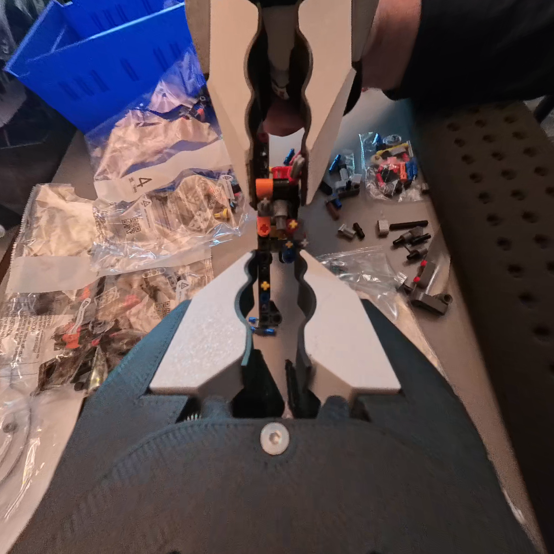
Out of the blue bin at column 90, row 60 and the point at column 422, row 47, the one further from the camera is the blue bin at column 90, row 60.
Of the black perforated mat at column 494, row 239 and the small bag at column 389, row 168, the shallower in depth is the black perforated mat.
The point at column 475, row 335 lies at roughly 170 mm from the camera.
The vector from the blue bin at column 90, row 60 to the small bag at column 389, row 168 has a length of 384 mm.
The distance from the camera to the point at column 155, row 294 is 228 mm.
